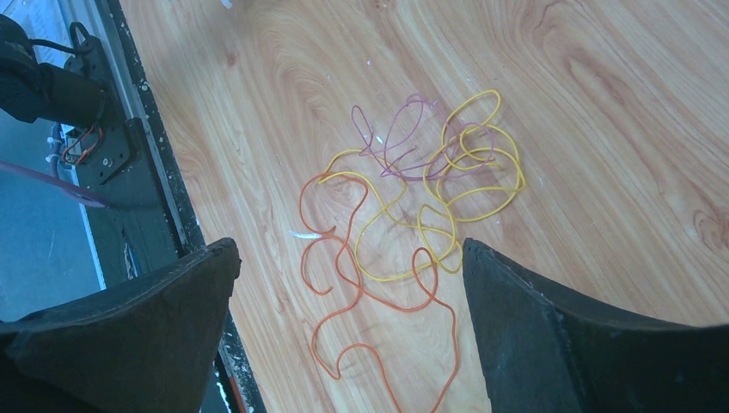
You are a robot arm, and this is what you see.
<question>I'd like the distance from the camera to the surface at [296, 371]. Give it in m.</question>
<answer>It's about 0.322 m away.</answer>
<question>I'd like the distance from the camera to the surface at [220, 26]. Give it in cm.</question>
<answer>It's roughly 40.0 cm from the lens.</answer>
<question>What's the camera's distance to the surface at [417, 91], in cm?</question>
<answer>Depth: 30.0 cm.</answer>
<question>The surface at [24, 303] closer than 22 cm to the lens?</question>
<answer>no</answer>
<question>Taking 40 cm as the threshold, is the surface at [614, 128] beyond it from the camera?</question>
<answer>no</answer>
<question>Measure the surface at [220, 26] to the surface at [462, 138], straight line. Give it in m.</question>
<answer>Around 0.297 m, point to point.</answer>
